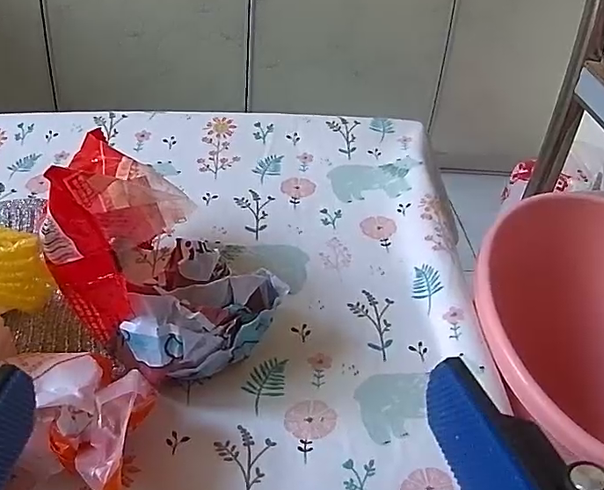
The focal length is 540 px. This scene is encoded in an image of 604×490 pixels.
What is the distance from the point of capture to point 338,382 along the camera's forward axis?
0.815 ft

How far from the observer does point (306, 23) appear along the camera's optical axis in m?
0.951

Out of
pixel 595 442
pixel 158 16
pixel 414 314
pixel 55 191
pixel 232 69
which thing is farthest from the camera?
pixel 232 69

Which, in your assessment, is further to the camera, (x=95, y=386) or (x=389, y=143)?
(x=389, y=143)

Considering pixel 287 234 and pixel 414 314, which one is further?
pixel 287 234

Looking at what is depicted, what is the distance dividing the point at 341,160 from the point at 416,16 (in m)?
0.718

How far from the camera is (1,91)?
960 mm

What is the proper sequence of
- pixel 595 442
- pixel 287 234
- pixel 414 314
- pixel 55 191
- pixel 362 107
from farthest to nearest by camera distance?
pixel 362 107
pixel 287 234
pixel 414 314
pixel 595 442
pixel 55 191

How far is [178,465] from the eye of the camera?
20.7cm

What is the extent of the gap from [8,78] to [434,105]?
889 millimetres

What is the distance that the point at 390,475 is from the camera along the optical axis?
21.4 centimetres

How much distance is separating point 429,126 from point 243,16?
462mm

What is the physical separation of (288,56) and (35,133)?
2.346 feet

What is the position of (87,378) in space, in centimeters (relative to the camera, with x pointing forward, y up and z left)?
(19.1, -5.2, 8.0)

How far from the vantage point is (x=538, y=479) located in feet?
0.236

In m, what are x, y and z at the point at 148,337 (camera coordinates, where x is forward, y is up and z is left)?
(0.206, -0.037, 0.060)

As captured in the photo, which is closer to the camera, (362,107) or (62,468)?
(62,468)

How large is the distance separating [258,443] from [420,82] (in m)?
0.968

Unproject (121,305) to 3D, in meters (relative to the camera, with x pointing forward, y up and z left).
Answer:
(0.201, -0.024, 0.069)

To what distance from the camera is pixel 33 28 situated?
2.894 ft

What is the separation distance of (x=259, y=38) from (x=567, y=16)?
0.647 m

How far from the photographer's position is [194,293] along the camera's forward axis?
21.9 cm

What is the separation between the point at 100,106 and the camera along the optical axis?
3.350ft
